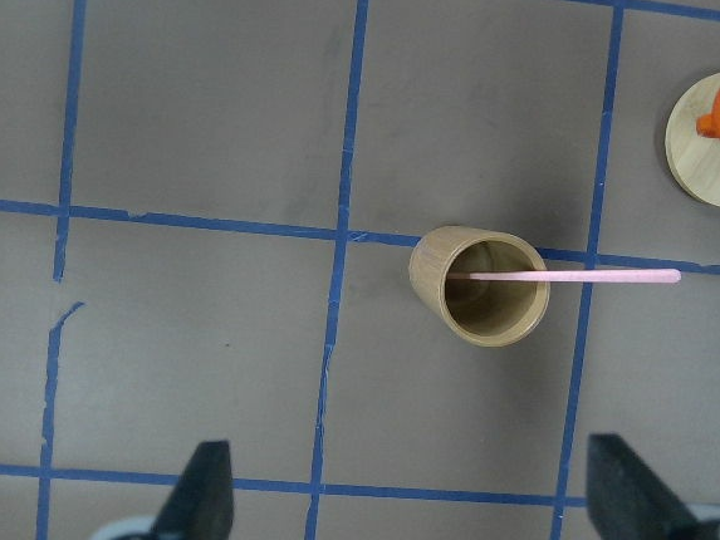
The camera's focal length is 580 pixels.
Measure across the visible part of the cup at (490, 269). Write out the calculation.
Real span ≈ 8.0 cm
Edges: (442, 318), (522, 238)
Span in pixels = √((522 − 442)² + (318 − 238)²) = 113 px
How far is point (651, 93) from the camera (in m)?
0.546
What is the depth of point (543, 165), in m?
0.543
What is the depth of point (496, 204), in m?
0.542
